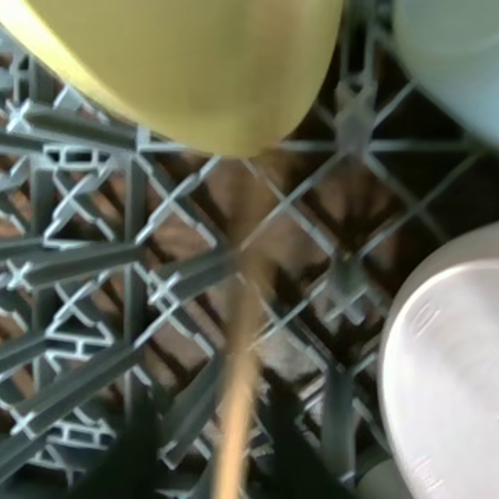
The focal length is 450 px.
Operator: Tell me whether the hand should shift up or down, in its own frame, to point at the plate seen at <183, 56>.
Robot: You'd move up.
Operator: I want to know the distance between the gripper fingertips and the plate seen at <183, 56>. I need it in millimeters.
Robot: roughly 75 mm
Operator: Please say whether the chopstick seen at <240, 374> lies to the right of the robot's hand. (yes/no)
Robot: Yes.
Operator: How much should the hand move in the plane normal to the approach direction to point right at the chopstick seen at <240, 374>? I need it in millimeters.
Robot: You'd move 12 mm right and 74 mm down.
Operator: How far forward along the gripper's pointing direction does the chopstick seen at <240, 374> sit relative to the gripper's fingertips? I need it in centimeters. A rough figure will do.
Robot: Looks like 9 cm.
